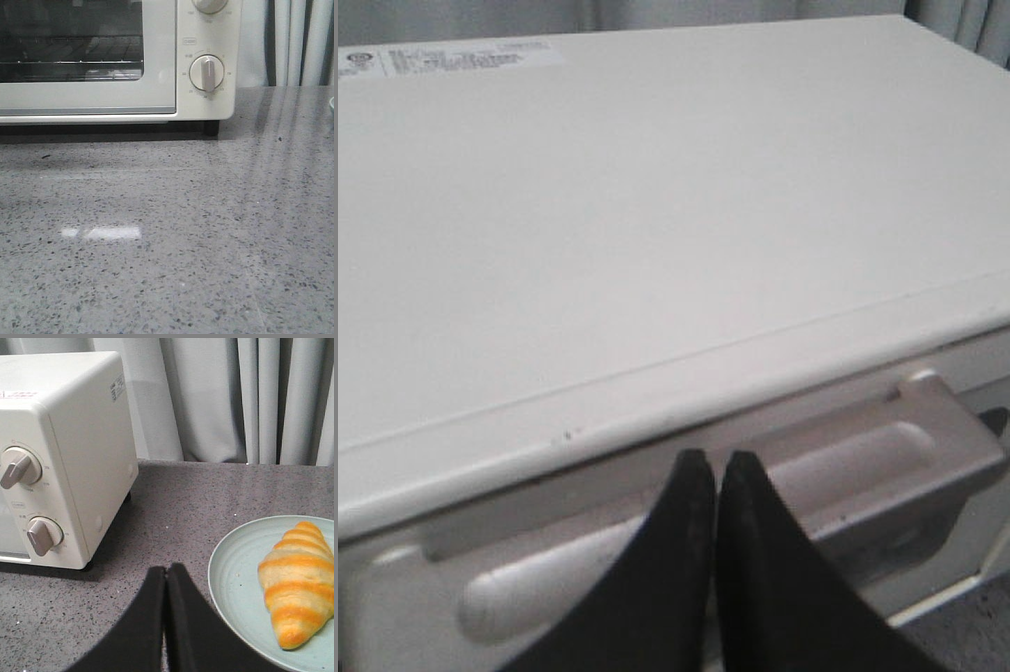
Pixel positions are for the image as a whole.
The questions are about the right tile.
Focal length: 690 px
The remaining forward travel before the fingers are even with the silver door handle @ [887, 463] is 1 in.
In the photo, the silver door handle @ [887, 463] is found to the right of the gripper.
